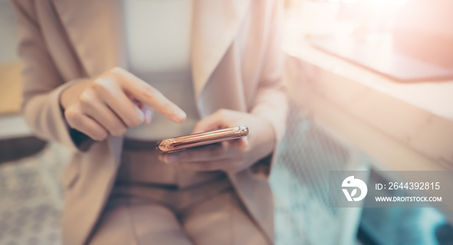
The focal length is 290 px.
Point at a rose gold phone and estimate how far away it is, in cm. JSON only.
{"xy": [202, 139], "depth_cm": 36.0}
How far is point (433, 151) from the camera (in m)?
0.454
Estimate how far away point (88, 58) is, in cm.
51.5
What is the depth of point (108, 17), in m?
0.469
